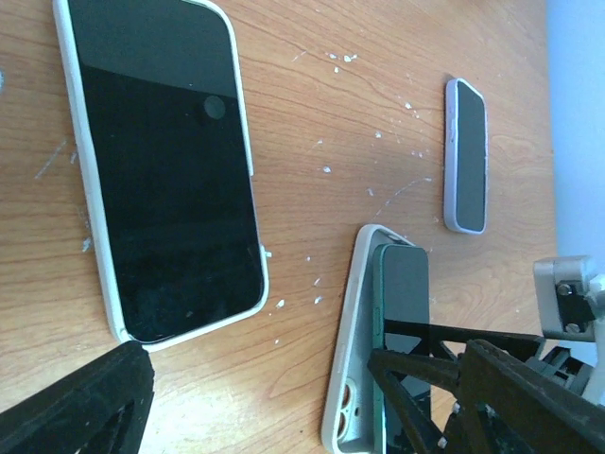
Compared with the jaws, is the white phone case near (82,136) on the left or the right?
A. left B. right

A

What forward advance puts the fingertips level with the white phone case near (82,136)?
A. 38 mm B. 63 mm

B

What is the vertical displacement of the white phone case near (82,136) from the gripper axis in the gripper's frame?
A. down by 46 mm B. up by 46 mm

B

